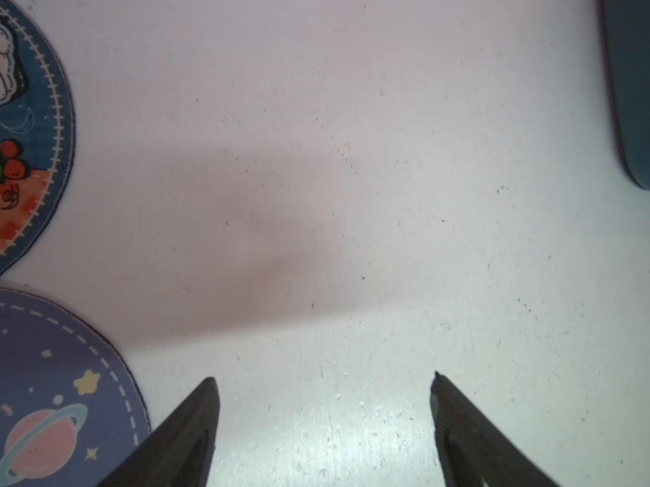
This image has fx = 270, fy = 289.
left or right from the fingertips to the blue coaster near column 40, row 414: left
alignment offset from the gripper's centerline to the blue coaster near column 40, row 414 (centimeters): left by 13.6 / down by 4.3
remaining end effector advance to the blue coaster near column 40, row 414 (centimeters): 2.0
